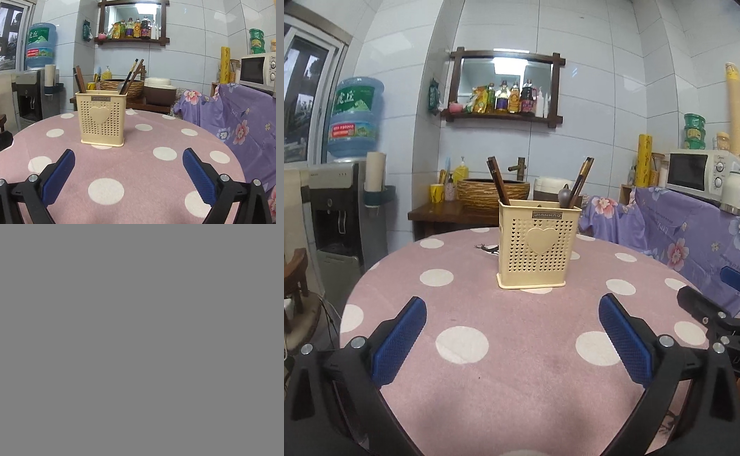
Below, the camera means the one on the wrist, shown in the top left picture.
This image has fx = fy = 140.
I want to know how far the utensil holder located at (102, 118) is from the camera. about 36.1 centimetres
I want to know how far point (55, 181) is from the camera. about 6.7 centimetres
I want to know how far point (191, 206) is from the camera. about 18.9 centimetres
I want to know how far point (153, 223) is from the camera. about 15.8 centimetres
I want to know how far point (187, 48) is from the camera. about 120.6 centimetres
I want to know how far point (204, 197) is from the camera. about 6.9 centimetres
